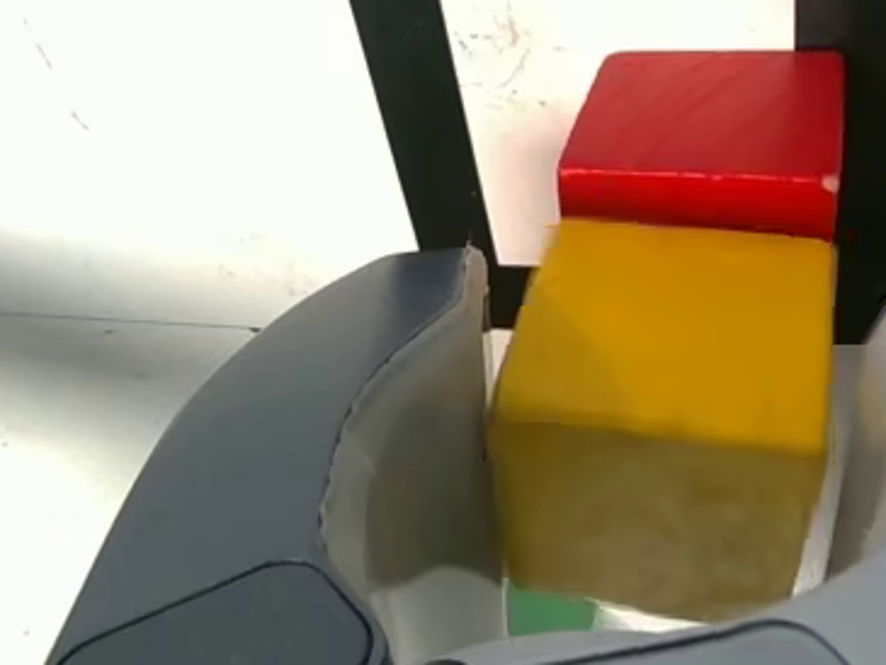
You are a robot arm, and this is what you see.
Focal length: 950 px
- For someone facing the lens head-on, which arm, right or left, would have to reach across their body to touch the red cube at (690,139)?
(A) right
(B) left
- A
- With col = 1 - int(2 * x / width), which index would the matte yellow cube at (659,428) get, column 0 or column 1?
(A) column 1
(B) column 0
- B
